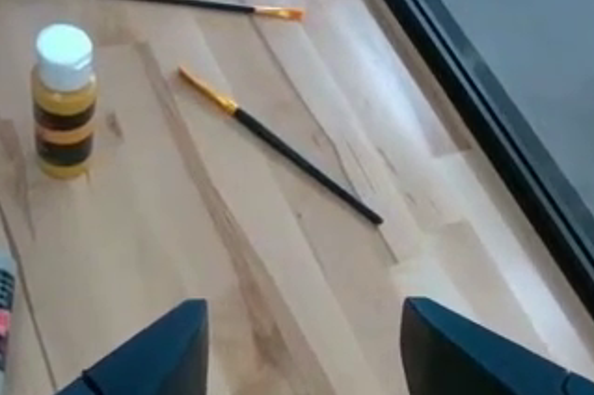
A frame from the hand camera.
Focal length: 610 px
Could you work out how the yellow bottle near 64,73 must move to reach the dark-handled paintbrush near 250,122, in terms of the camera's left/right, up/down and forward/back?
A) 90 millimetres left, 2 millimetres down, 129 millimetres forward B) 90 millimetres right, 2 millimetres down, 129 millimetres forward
B
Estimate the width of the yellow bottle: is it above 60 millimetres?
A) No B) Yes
A
